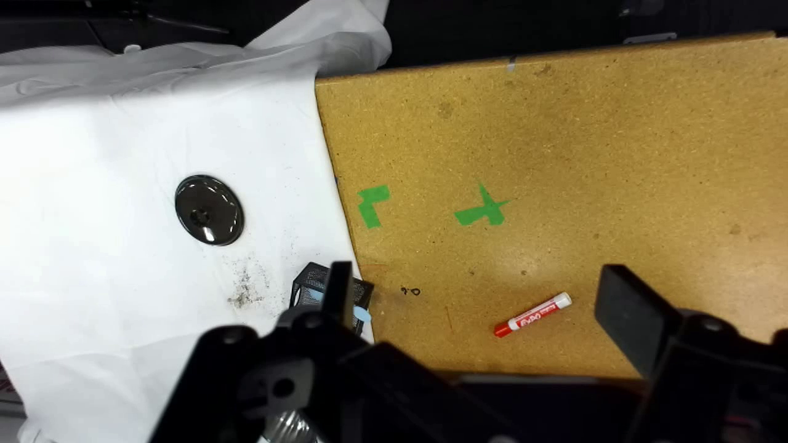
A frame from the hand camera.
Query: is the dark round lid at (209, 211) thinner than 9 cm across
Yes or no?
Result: no
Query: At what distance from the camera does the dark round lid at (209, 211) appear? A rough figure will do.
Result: ~0.72 m
